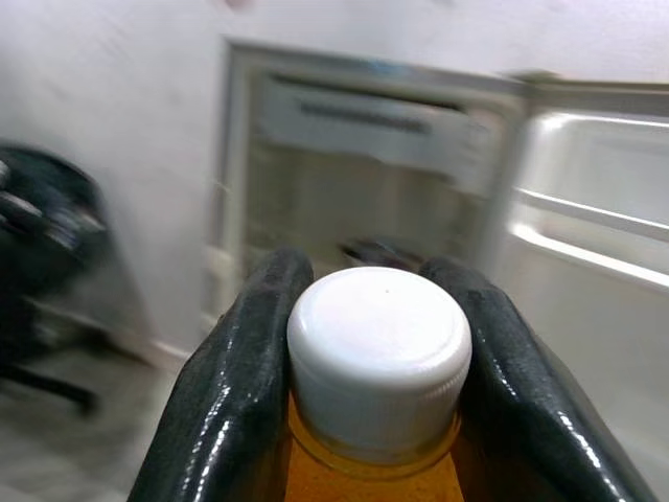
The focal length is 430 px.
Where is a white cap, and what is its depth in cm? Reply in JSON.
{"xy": [378, 357], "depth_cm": 5.8}
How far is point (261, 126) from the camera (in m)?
0.742
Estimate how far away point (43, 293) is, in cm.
91.3
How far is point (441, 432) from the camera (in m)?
0.063
